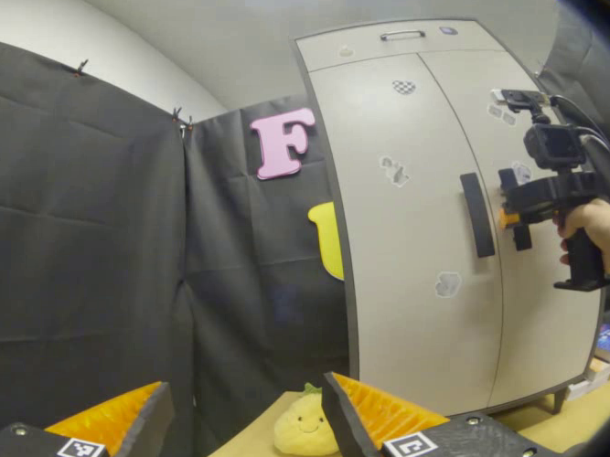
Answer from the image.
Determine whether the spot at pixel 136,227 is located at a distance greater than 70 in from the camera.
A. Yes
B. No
B. No

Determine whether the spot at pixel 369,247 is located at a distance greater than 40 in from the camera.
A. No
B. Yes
A. No

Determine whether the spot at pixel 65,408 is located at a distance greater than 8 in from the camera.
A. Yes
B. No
A. Yes

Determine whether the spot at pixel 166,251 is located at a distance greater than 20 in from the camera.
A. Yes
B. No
A. Yes

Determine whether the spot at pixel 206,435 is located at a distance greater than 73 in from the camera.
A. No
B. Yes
A. No

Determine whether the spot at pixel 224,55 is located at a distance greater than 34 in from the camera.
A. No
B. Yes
B. Yes

